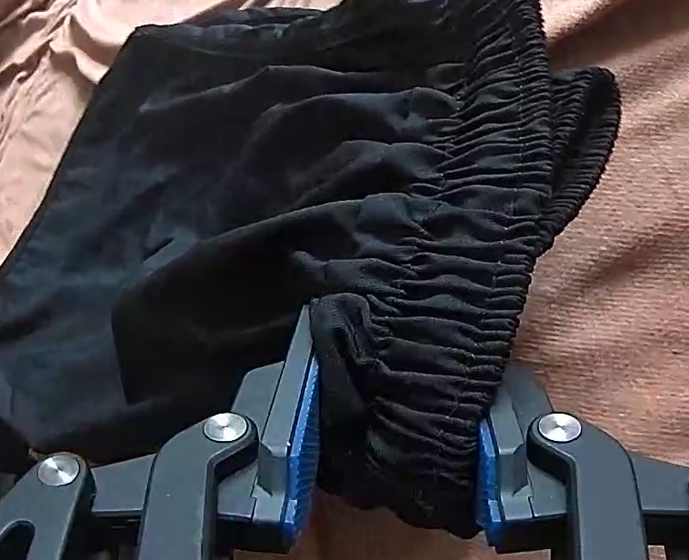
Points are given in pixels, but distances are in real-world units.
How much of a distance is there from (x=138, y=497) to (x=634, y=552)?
0.205ft

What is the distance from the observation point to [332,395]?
101 millimetres

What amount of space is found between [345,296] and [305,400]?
0.081ft

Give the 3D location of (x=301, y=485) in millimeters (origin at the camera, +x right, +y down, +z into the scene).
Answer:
(-7, 30, 81)

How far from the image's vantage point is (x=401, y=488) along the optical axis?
9.7cm

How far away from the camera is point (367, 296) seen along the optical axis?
109mm

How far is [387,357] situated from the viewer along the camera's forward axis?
102 millimetres

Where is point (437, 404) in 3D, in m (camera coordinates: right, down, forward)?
(0.015, 0.021, 0.093)

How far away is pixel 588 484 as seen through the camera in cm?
6.8

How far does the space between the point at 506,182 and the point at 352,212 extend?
0.107 feet

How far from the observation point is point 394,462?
0.312 ft

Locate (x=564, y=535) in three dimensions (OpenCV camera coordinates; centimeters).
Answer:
(2.8, 3.6, 6.9)

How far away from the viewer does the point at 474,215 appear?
0.101m

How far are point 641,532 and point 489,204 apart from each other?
6.3 centimetres

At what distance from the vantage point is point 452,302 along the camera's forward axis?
0.324 ft

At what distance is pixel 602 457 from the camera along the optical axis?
0.072 meters

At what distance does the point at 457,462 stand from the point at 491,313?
0.026m
